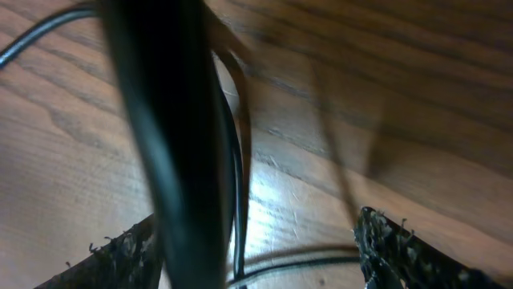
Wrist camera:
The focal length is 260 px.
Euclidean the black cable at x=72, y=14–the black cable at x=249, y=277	15.0 centimeters.
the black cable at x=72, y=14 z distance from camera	10.5 centimeters.
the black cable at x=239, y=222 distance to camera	12.9 centimeters.
